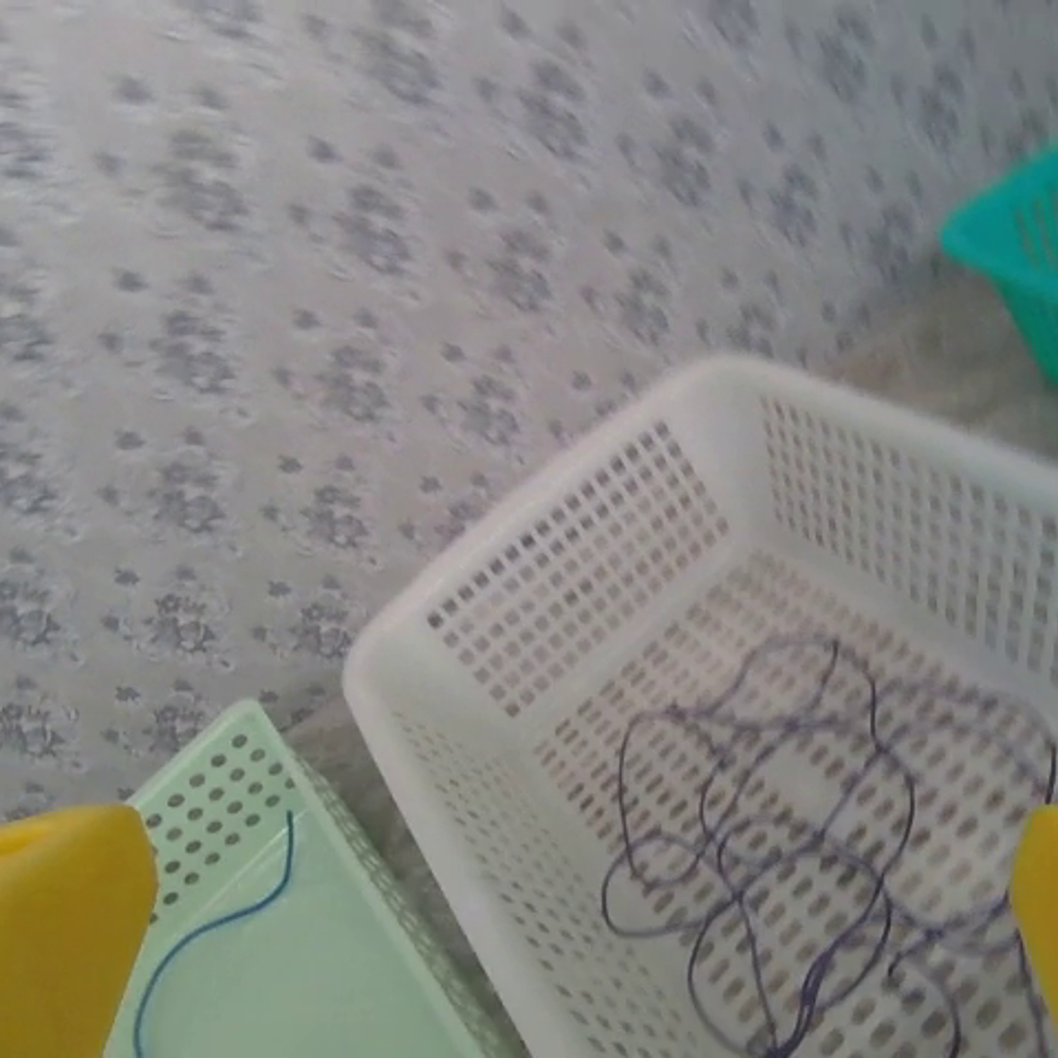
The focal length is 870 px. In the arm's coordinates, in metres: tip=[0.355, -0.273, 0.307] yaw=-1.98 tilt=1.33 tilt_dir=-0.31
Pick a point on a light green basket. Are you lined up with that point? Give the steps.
Light green basket: at (331, 970)
Going straight down, the gripper lands: below the image
Offset right in the image ≈ -0.252 m
Offset up in the image ≈ 0.134 m
Image right, in the arm's axes = (cos(yaw), sin(yaw)) = (cos(-1.98), sin(-1.98)) = (-0.398, -0.917)
Image up, in the arm's axes = (-sin(yaw), cos(yaw)) = (0.917, -0.398)
Move = offset right × image right + offset up × image up = -0.252 × (-0.398, -0.917) + 0.134 × (0.917, -0.398) = (0.223, 0.178) m
Goal = tip + move = (0.355, -0.273) + (0.223, 0.178) = (0.578, -0.095) m
Distance to move = √(0.223² + 0.178²) = 0.285 m
Lined up (within 0.02 m)? 0.285 ≥ 0.02, so no
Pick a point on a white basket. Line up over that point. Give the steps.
White basket: at (759, 501)
Going straight down, the gripper lands: below the image
Offset right in the image ≈ 0.009 m
Offset up in the image ≈ 0.328 m
Image right, in the arm's axes = (cos(yaw), sin(yaw)) = (cos(-1.98), sin(-1.98)) = (-0.398, -0.917)
Image up, in the arm's axes = (-sin(yaw), cos(yaw)) = (0.917, -0.398)
Move = offset right × image right + offset up × image up = 0.009 × (-0.398, -0.917) + 0.328 × (0.917, -0.398) = (0.297, -0.139) m
Goal = tip + move = (0.355, -0.273) + (0.297, -0.139) = (0.652, -0.412) m
Distance to move = √(0.297² + (-0.139)²) = 0.328 m
Lined up before moving (within 0.02 m)? 0.328 ≥ 0.02, so no
